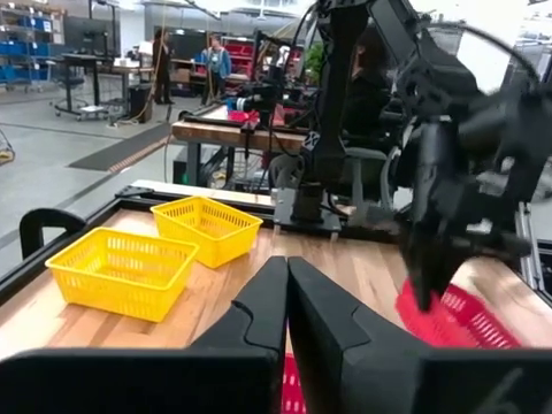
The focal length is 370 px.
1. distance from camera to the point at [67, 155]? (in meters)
3.71 m
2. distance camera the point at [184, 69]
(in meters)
5.03 m
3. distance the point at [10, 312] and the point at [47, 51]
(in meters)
5.65 m
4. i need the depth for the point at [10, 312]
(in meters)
0.42 m
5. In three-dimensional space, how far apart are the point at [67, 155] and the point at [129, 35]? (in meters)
2.09 m
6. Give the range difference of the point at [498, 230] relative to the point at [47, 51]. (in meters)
-4.44 m
